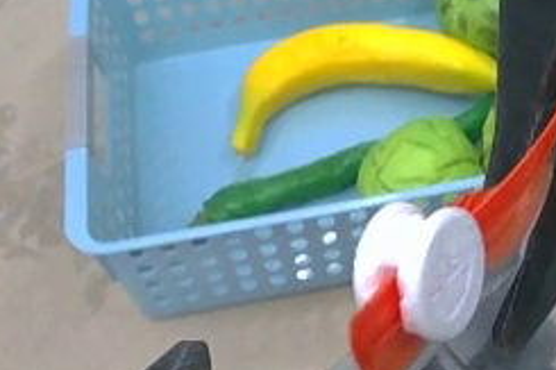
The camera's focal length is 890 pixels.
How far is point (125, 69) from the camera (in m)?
0.548
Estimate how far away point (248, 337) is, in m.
0.459
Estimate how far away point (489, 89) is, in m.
0.514
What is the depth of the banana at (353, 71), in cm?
52.1
